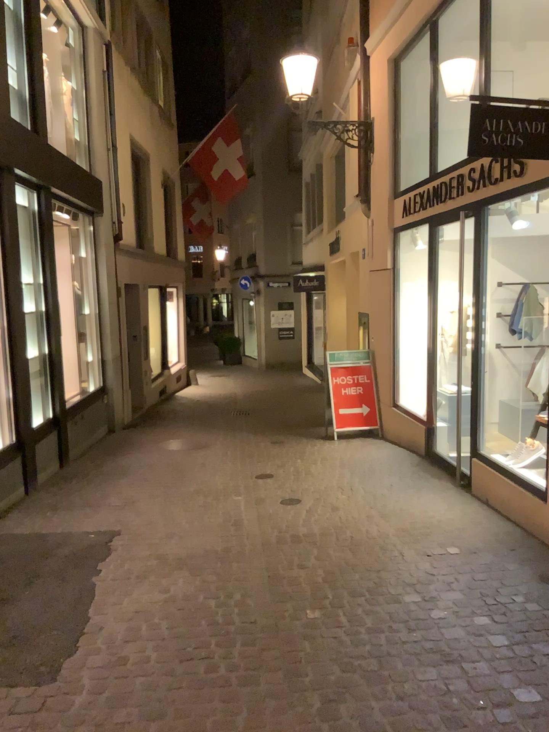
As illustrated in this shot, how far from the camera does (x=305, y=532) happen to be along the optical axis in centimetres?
453

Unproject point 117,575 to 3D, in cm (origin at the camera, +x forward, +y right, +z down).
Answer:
(381, -97, 135)

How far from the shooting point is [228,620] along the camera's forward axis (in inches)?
126

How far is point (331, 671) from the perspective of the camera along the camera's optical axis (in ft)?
8.95

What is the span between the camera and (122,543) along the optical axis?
14.3 ft

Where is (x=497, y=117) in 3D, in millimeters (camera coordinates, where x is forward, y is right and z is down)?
(3500, 1285, -1380)

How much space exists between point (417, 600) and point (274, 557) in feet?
3.44

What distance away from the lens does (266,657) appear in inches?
112

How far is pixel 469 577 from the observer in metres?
3.62

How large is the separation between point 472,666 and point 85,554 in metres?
2.60

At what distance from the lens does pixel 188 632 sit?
310 cm

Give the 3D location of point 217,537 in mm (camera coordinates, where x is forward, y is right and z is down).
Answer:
(4438, -407, 1305)

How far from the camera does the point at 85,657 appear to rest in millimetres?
2881

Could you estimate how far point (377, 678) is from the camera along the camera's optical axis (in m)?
2.67
